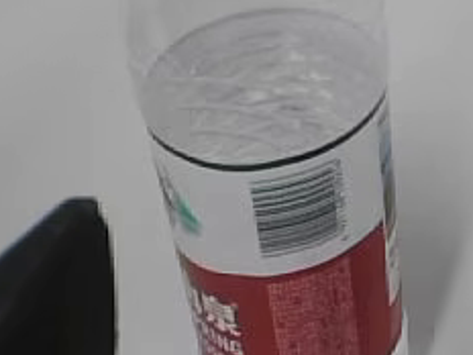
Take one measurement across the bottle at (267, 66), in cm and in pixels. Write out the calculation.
Real span ≈ 6.1 cm
Endpoints: (134, 80), (386, 55)
Apparent span = √((386 − 134)² + (80 − 55)²) = 253 px
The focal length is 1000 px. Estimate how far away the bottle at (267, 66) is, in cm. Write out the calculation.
Distance from the camera = focal length × real span ÷ apparent span = 1000 × 6.1 ÷ 253 = 24.1 cm
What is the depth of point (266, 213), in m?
0.24
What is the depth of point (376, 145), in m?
0.25
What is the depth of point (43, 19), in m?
0.54
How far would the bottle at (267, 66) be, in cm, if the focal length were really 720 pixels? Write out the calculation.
Distance from the camera = focal length × real span ÷ apparent span = 720 × 6.1 ÷ 253 = 17.4 cm
